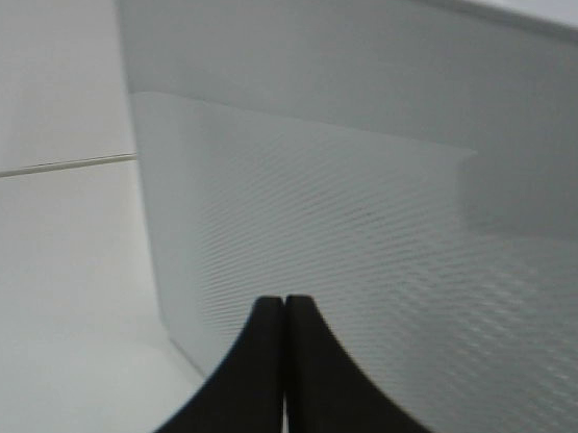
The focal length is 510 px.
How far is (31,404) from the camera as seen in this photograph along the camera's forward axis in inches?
12.32

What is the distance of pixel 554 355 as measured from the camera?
0.129m

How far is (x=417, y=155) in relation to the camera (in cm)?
13.8

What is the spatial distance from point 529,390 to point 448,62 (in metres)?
0.088

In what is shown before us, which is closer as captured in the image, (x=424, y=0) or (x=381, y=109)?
(x=424, y=0)

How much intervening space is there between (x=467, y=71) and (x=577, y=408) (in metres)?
0.087

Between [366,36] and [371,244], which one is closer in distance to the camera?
[366,36]

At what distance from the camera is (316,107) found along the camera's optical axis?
0.509ft

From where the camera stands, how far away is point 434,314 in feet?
0.509

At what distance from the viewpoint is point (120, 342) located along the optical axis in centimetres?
34.7

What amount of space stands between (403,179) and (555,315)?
50 mm

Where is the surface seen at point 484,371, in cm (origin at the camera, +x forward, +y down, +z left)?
(14.9, 4.4, -5.5)

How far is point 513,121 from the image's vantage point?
0.114 metres

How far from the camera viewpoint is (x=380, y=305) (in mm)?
173

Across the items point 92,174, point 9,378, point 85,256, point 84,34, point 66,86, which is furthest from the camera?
point 84,34

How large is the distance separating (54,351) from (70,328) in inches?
0.70

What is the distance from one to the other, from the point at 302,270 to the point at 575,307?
0.099m

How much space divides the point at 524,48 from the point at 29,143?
46.5cm

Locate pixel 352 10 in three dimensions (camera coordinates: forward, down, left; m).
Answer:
(0.130, -0.052, -0.016)

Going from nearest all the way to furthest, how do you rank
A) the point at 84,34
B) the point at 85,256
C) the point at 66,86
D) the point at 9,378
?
the point at 9,378 < the point at 85,256 < the point at 66,86 < the point at 84,34

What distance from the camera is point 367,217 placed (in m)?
0.162

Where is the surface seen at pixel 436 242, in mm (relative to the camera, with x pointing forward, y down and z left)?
(144, 7, -41)

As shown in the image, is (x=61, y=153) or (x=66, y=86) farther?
(x=66, y=86)
